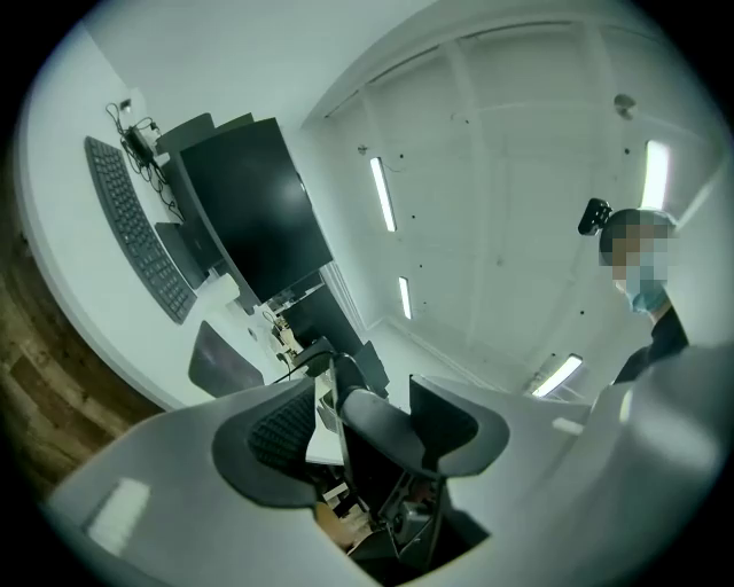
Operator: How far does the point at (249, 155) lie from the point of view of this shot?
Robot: 36.5 cm
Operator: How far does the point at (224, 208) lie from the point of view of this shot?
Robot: 37.5 cm
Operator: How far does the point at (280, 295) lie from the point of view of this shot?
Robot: 111.5 cm
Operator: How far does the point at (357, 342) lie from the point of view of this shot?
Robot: 135.5 cm
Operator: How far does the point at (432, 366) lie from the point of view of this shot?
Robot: 402.6 cm
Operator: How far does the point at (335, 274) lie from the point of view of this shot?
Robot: 379.9 cm
